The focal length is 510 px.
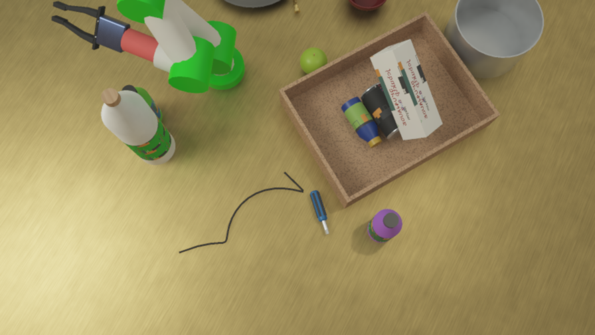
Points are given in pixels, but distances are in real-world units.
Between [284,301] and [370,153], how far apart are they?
0.389 m

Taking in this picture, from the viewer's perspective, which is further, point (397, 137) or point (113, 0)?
point (113, 0)

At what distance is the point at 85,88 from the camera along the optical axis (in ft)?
4.106

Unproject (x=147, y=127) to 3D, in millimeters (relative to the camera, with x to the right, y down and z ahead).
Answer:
(-295, -79, 1009)

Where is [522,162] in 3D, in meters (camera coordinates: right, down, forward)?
(0.526, -0.012, 1.200)

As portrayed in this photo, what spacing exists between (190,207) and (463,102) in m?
0.693

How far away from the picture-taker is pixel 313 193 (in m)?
1.161

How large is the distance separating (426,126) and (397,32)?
26.3cm

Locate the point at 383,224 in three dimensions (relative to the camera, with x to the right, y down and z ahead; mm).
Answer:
(174, 116, 1043)

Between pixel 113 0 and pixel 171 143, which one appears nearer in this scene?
pixel 171 143

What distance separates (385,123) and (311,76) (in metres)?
0.199

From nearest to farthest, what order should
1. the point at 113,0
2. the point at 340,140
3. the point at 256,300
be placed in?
1. the point at 256,300
2. the point at 340,140
3. the point at 113,0

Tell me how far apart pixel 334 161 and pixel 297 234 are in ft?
0.628

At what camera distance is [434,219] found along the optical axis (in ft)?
3.829

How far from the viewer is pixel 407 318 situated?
111.3 centimetres

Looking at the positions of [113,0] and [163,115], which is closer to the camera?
[163,115]

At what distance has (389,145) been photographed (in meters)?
1.209

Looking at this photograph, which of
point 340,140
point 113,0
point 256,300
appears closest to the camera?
point 256,300

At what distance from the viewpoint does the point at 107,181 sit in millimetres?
1193

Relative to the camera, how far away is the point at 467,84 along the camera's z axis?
1.198 metres

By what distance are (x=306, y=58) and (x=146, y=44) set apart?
36.7 cm

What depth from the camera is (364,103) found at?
1.199m

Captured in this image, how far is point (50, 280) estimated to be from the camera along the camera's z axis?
1136mm
